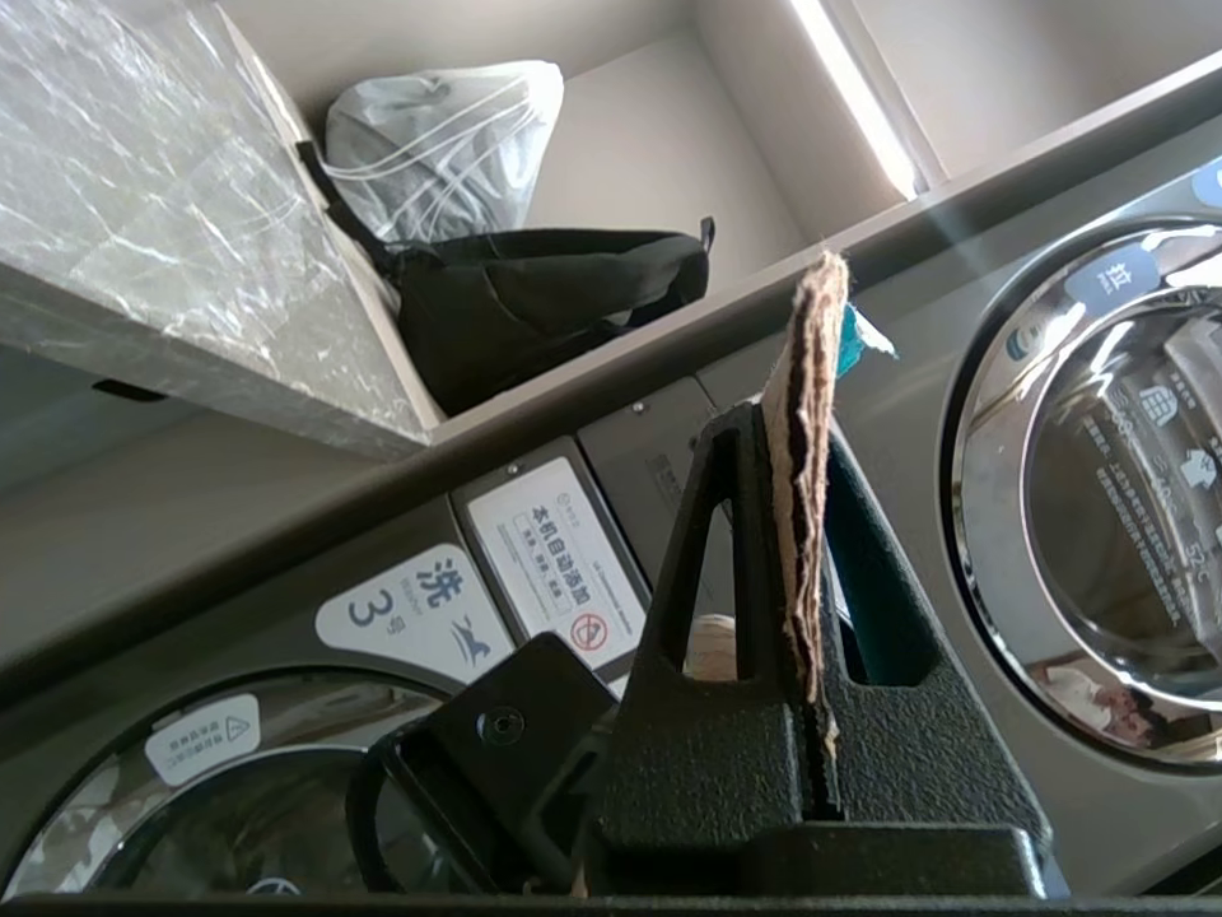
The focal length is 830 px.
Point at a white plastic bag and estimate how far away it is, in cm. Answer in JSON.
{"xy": [435, 131], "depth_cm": 96.0}
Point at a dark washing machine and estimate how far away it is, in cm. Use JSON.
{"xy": [1178, 424], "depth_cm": 76.3}
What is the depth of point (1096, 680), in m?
0.74
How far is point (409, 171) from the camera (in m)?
0.96
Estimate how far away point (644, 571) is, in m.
0.75
